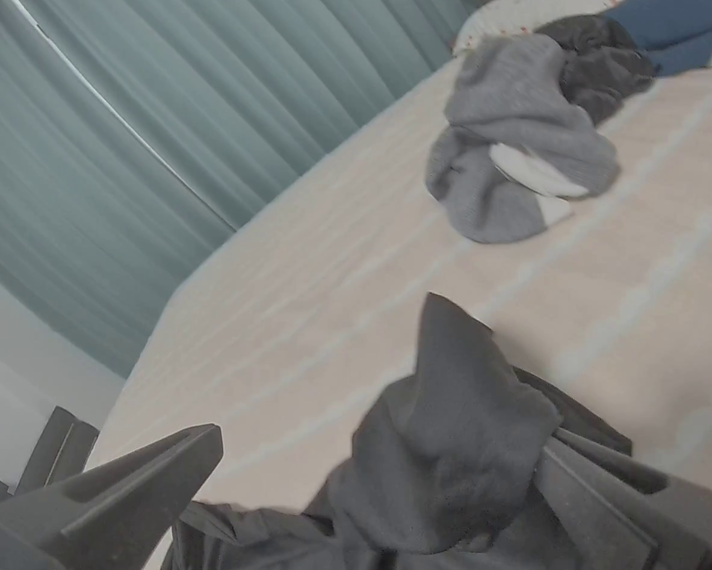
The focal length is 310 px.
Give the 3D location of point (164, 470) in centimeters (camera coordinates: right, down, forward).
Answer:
(-4.7, 4.6, 6.2)

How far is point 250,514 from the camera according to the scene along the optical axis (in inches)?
8.51

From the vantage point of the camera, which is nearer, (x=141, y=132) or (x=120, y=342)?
(x=141, y=132)

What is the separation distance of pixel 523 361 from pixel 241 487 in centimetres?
27.0

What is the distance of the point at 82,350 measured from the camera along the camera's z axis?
181.0cm

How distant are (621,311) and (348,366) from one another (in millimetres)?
219

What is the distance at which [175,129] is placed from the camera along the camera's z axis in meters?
1.186

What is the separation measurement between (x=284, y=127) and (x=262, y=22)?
0.466m

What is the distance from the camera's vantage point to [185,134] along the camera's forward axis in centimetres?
120.7

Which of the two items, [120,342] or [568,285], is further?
[120,342]

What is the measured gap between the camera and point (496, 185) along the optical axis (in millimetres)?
276

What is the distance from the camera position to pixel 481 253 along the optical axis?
10.39 inches

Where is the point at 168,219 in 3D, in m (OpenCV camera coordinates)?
(-0.951, -0.322, 1.415)

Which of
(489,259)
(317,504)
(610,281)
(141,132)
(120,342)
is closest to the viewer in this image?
(610,281)

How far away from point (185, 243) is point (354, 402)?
1.564 meters

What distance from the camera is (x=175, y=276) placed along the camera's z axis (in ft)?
5.246

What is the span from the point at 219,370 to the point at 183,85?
4.246 ft

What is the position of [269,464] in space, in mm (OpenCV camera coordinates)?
(-79, 165, 259)

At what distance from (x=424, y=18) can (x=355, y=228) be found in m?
1.280

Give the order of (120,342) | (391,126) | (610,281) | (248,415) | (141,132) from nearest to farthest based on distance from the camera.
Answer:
(610,281) → (248,415) → (391,126) → (141,132) → (120,342)

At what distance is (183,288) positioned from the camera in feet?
3.977

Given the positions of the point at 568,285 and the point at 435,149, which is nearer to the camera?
the point at 568,285

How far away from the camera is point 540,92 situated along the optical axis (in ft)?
0.703
